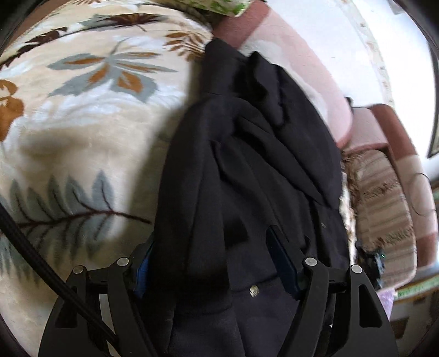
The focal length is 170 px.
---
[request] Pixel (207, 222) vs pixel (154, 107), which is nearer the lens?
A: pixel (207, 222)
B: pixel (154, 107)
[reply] A
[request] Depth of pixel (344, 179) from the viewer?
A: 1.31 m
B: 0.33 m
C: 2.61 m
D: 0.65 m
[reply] D
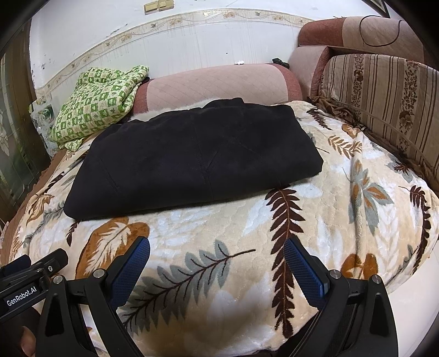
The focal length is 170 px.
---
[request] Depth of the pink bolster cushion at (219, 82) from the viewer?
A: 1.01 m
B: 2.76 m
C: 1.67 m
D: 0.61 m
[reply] D
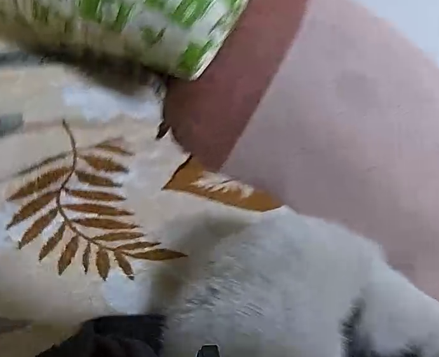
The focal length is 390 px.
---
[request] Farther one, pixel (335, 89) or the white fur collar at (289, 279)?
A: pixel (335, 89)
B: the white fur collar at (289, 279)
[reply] A
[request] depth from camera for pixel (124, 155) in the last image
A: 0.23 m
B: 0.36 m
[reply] B
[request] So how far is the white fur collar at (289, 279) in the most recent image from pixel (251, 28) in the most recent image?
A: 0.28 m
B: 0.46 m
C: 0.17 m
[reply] A
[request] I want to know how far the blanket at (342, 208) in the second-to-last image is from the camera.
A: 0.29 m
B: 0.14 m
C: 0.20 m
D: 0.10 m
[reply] C
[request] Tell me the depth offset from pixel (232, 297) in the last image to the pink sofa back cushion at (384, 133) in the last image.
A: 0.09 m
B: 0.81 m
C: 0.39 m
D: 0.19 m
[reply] D
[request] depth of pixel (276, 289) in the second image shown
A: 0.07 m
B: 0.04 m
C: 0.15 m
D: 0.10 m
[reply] C
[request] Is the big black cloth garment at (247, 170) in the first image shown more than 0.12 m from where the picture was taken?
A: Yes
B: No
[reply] A
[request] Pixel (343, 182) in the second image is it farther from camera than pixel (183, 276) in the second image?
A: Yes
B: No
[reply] A
